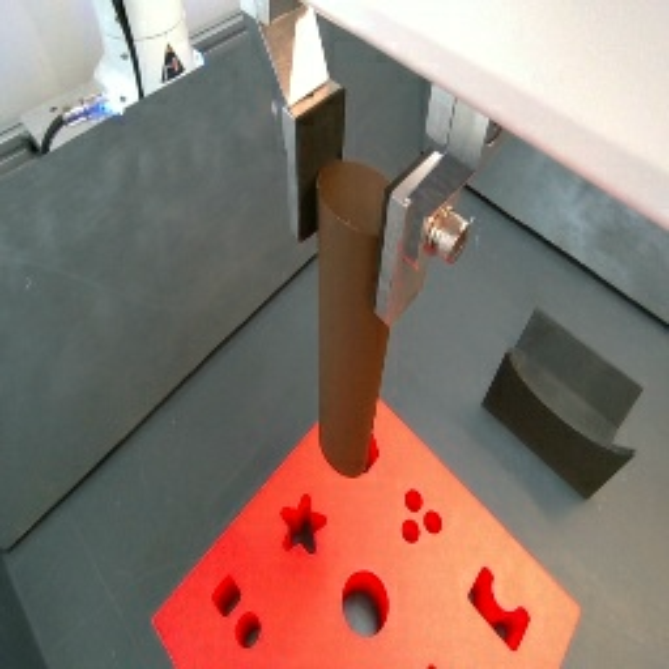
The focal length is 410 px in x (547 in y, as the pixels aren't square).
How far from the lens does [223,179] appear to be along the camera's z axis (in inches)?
18.13

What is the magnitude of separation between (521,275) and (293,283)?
297mm

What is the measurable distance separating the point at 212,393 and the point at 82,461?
13.1 cm

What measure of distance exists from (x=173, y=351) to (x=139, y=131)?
171 millimetres

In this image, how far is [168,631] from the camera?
0.966 feet

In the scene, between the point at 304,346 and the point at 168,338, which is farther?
the point at 304,346

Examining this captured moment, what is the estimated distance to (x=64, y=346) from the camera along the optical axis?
14.92 inches

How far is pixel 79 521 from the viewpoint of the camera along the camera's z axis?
1.237ft

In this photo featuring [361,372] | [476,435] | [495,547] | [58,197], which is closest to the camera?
[361,372]

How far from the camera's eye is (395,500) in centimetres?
34.2

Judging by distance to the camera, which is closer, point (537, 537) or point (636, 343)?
point (537, 537)

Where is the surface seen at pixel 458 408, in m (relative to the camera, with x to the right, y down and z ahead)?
(0.142, 0.058, 0.441)

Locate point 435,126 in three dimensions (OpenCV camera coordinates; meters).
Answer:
(0.031, -0.046, 0.118)

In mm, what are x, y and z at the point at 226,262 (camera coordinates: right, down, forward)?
(-114, -64, 465)

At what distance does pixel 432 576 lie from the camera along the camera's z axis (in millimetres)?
315

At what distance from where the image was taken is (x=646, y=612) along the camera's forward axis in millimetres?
351

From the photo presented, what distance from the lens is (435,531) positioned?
1.154 ft

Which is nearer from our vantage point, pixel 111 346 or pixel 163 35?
pixel 111 346

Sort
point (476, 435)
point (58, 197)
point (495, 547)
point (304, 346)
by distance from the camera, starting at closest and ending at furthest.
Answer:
point (495, 547) < point (58, 197) < point (476, 435) < point (304, 346)

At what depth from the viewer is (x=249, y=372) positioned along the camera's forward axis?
45.6cm

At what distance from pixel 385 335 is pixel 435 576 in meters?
0.20

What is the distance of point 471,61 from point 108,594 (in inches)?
15.97

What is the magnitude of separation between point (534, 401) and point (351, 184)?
1.035 feet
